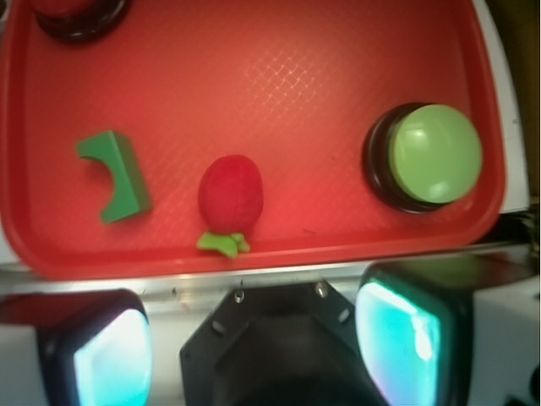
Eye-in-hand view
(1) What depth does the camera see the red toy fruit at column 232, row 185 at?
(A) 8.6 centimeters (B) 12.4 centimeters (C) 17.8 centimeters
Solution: (C) 17.8 centimeters
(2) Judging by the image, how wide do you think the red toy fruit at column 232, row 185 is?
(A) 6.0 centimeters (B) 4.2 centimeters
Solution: (B) 4.2 centimeters
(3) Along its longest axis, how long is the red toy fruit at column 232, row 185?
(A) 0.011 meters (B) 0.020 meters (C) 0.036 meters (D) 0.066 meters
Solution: (D) 0.066 meters
